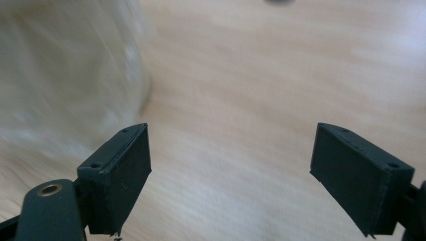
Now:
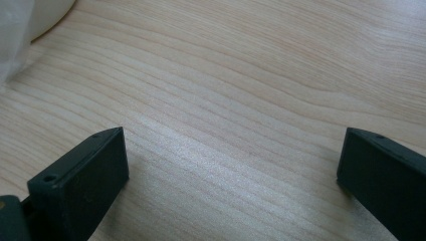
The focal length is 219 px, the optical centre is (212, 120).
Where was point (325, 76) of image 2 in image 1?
hidden
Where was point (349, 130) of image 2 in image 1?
on the gripper
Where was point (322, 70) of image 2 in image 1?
hidden
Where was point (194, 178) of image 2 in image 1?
[241, 228]
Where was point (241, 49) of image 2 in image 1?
[265, 130]
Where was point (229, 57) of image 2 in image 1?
[257, 137]
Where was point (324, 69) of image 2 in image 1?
hidden
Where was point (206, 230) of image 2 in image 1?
out of view
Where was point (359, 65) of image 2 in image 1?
hidden
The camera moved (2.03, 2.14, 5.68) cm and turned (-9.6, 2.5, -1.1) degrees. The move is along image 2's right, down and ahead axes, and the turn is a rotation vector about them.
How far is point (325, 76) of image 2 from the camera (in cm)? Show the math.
Match in image 1: hidden, so can't triangulate
Depth ~ 12.4 cm
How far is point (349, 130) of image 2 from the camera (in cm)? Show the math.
Match in image 1: it moves with the camera, so can't triangulate
Depth ~ 7.8 cm
